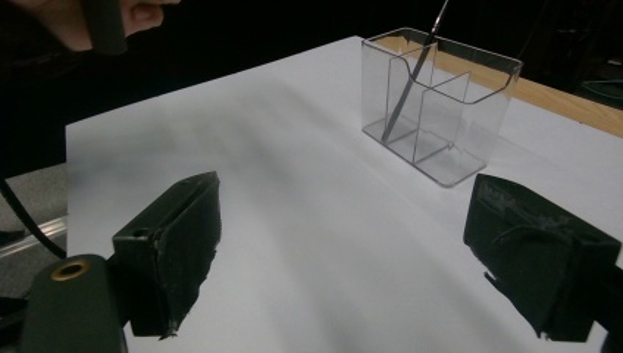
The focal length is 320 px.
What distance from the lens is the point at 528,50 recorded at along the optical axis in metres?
1.307

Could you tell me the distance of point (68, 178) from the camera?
351mm

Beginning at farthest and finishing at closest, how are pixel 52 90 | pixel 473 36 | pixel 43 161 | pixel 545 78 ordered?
1. pixel 545 78
2. pixel 473 36
3. pixel 43 161
4. pixel 52 90

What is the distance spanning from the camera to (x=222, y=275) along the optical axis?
24.2 cm

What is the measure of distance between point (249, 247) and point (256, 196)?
59 mm

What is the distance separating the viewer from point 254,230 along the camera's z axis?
0.894 feet

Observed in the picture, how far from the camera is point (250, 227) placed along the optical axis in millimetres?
276

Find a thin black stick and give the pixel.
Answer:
(415, 72)

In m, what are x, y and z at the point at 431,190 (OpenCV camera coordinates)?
(0.109, 0.013, 0.289)

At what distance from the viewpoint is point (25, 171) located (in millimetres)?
1122

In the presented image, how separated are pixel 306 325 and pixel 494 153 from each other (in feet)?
0.813

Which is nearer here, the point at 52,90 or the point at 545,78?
the point at 52,90

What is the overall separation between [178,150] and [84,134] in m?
0.157

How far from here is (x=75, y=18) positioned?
236mm

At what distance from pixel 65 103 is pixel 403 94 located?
3.642ft

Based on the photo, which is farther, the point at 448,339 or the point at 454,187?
the point at 454,187

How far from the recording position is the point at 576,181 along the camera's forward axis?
28.0cm

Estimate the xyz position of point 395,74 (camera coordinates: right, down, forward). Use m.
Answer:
(0.075, -0.089, 0.280)

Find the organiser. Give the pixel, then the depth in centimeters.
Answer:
(438, 103), 25.2 centimeters
